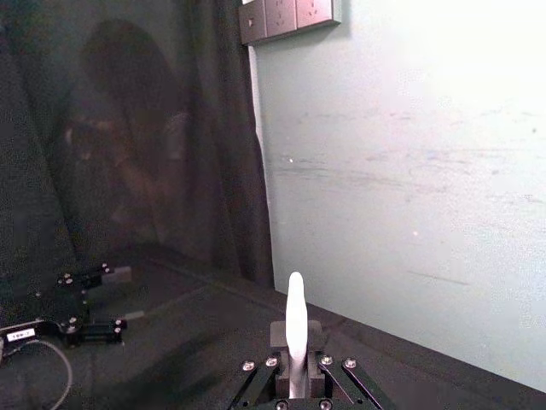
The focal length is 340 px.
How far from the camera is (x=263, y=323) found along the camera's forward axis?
1.629 ft

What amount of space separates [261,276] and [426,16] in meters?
0.732

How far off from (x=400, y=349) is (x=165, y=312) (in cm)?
35.8

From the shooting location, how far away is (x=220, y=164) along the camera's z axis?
89.2 centimetres

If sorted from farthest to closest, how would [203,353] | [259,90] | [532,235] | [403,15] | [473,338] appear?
[259,90]
[473,338]
[403,15]
[532,235]
[203,353]

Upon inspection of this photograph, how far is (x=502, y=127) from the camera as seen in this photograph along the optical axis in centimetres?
56.3

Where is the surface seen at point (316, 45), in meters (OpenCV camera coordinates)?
(0.097, -0.356, 0.746)

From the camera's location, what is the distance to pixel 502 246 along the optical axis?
0.607m

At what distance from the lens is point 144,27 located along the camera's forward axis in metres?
0.747

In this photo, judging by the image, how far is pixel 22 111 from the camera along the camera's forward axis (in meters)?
0.650

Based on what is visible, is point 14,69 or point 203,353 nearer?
point 203,353

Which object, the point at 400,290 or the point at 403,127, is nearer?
the point at 403,127

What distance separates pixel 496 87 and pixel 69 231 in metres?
0.896

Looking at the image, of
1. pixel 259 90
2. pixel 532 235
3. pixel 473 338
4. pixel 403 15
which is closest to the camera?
pixel 532 235

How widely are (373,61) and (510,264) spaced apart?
46.4cm

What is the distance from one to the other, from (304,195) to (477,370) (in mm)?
558

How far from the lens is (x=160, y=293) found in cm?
60.4

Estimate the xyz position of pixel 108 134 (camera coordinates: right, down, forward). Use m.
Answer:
(-0.373, -0.162, 0.761)

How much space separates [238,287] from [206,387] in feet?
0.739

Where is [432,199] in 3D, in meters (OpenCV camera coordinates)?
(0.319, -0.012, 0.667)

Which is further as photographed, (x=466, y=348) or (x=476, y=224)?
(x=466, y=348)

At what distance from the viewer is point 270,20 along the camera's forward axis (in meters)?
0.763

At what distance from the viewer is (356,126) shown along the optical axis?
734 mm
